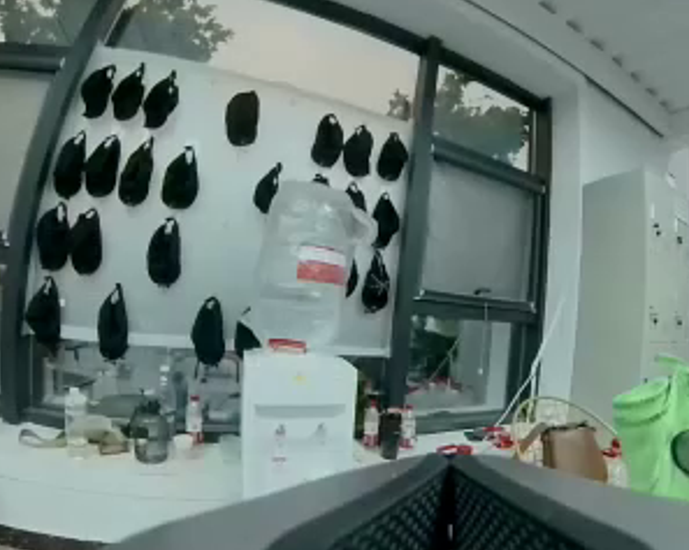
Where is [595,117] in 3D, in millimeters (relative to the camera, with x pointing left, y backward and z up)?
(-1552, -1750, 1060)

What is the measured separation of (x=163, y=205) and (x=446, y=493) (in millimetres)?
1636

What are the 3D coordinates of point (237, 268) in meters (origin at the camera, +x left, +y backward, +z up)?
(0.458, -1.534, 0.030)

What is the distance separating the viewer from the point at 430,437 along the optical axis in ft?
5.178

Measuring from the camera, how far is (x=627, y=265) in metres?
1.312

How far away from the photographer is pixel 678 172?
207.8 cm

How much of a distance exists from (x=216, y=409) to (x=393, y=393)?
78.9 cm

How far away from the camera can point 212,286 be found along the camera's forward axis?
150.8cm

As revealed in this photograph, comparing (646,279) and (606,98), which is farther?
(606,98)

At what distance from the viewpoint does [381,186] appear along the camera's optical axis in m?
1.710

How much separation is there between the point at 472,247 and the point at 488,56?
120.3 centimetres

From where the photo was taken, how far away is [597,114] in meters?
1.766

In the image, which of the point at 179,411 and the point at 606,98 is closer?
the point at 179,411

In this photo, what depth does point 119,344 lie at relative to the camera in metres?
1.356

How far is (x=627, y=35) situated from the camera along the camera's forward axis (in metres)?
1.486

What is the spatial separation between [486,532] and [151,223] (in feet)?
5.404

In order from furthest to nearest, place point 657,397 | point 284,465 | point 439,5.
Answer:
point 439,5, point 284,465, point 657,397

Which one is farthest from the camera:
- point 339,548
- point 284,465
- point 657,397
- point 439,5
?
point 439,5

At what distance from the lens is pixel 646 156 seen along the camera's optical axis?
1.915 metres

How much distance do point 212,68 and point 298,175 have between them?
2.177 feet

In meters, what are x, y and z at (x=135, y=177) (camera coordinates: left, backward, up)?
(0.873, -1.400, 0.392)

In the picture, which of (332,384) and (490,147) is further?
(490,147)

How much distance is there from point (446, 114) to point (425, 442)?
1.780 m
